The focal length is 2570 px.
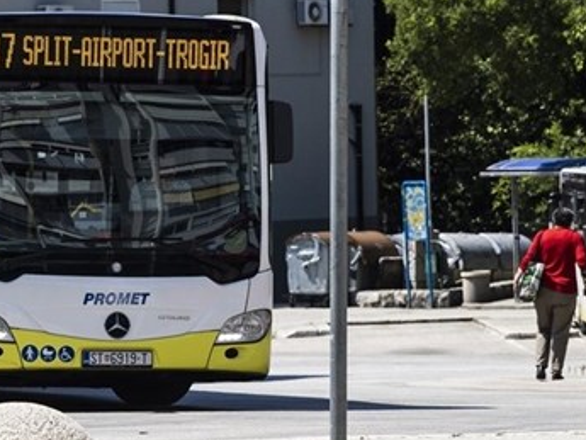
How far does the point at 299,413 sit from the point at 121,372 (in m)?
1.60

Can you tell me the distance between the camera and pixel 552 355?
27.5 m

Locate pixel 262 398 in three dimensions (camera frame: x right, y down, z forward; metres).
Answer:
(-0.28, 1.62, 23.38)

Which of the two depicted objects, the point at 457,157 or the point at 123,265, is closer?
the point at 123,265

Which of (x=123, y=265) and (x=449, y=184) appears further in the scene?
(x=449, y=184)

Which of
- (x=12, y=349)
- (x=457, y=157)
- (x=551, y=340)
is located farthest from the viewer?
(x=457, y=157)

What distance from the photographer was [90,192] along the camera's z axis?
1956 centimetres

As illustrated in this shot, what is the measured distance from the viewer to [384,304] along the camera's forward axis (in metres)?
47.6

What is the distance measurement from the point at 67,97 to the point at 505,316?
23910 millimetres

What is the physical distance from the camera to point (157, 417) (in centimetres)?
1979

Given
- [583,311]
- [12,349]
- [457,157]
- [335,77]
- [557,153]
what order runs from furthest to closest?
[457,157] → [557,153] → [583,311] → [12,349] → [335,77]

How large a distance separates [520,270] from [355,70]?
104ft

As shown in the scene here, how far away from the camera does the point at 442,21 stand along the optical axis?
178 ft

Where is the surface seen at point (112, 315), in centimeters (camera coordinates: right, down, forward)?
(-138, 73, 1967)

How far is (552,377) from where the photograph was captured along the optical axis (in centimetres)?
2693

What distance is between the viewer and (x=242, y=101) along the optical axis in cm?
2008

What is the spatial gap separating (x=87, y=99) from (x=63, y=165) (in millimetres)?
571

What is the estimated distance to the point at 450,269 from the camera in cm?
5092

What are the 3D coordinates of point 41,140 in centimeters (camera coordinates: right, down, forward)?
(-190, -60, 1945)

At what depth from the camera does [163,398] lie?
2163 cm

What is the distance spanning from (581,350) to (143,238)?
1533cm

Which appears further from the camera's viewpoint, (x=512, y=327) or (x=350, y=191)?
(x=350, y=191)

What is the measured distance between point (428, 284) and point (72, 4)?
10946mm
